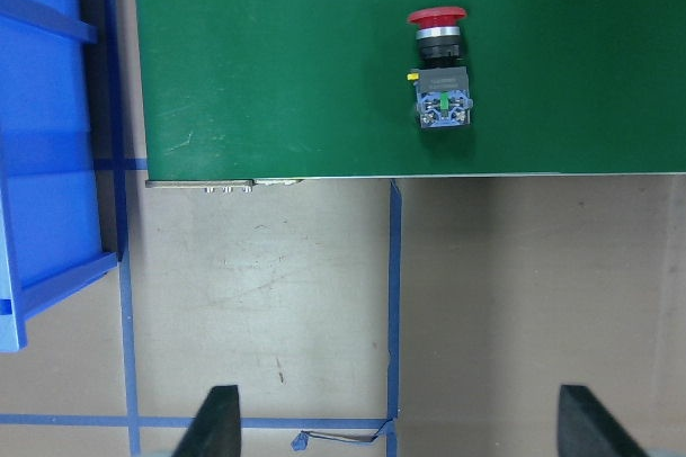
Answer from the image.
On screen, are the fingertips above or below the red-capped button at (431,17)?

below

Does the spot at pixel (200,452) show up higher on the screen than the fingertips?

no

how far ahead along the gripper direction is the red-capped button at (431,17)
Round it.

~9 in

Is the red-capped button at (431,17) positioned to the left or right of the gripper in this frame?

right

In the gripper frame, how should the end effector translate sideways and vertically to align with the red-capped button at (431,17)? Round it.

1 in to the right / 7 in up

